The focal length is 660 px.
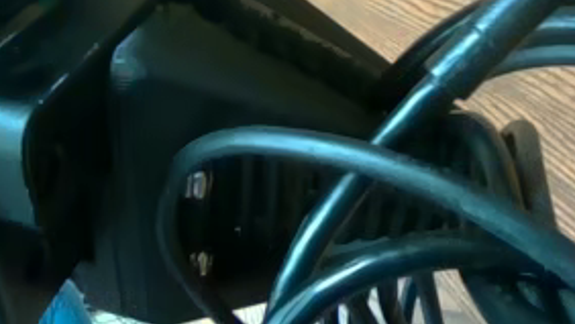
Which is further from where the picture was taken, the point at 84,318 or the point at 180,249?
the point at 84,318

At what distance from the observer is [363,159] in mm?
94

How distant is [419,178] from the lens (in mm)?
90

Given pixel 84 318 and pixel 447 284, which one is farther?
pixel 84 318

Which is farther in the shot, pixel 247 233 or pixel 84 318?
pixel 84 318

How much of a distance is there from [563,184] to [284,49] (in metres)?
0.280

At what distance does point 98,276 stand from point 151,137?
0.036m

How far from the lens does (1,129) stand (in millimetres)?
86

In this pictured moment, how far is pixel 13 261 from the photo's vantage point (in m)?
0.101

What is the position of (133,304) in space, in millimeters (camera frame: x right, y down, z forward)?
(-30, 28, 129)

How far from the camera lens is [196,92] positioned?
0.103 m

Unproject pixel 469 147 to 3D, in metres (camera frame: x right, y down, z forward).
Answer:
(0.032, -0.003, 0.119)

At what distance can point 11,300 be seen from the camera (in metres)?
0.103

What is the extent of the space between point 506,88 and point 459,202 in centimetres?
36.1

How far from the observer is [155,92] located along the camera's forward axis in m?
0.101

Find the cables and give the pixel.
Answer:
(573, 239)

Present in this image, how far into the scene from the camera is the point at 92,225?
11.5 centimetres
